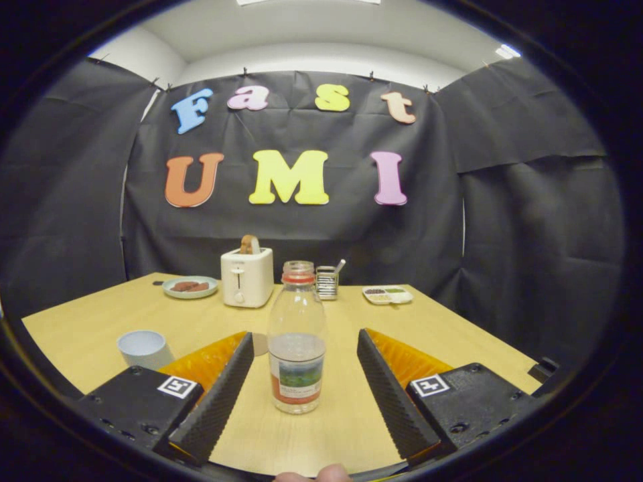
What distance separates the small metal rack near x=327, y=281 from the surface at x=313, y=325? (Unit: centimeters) 49.4 cm
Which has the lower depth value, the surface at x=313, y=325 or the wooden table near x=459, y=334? The surface at x=313, y=325
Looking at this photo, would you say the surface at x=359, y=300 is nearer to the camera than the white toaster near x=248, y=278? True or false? False
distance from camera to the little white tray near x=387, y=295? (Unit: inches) 25.7 in
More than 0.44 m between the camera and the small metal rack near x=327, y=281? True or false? True
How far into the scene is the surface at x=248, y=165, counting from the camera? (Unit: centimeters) 93.7 cm
